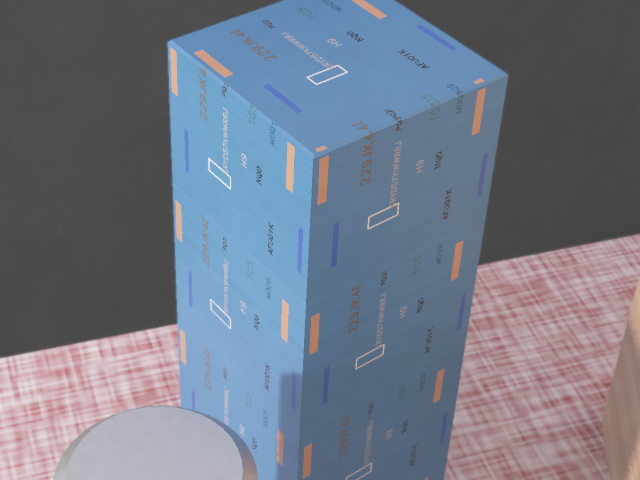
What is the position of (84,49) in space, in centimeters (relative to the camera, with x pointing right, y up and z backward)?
(-15.5, 12.5, -87.2)

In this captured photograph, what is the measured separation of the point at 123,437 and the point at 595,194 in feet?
2.707

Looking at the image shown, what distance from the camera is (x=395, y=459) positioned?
46.1cm

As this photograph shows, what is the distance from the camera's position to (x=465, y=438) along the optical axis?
53.2 centimetres

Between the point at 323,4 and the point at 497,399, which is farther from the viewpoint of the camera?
the point at 497,399

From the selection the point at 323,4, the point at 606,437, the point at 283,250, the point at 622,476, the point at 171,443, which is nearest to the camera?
the point at 171,443

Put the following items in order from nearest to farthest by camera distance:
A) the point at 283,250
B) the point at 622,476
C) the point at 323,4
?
the point at 283,250 < the point at 323,4 < the point at 622,476

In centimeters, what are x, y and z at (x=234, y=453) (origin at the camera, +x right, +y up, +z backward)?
(-2.2, -5.6, -34.6)

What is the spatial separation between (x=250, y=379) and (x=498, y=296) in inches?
7.90

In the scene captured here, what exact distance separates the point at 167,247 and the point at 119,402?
0.469 meters

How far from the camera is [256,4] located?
2.927 feet

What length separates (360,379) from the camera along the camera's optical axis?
0.418m

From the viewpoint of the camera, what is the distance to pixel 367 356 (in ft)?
1.354

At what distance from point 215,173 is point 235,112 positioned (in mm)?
29

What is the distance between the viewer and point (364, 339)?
406 mm

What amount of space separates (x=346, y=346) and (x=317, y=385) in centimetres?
1.5

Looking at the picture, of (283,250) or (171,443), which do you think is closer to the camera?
(171,443)

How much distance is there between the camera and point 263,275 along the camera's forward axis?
391 mm

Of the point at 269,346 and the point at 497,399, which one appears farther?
the point at 497,399

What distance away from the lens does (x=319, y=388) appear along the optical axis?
15.96 inches

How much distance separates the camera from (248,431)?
0.443m

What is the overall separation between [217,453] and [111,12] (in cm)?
56.4

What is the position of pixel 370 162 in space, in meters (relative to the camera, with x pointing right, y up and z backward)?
(0.014, 0.021, -0.360)
